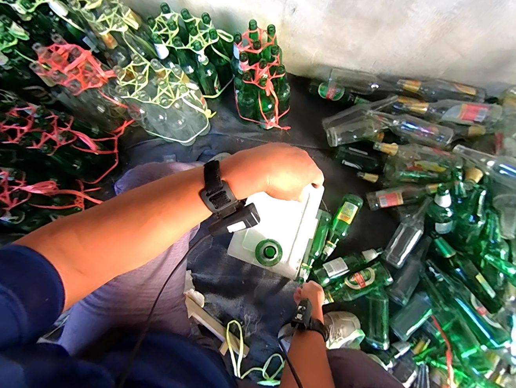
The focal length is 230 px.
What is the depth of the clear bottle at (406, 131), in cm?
79.8
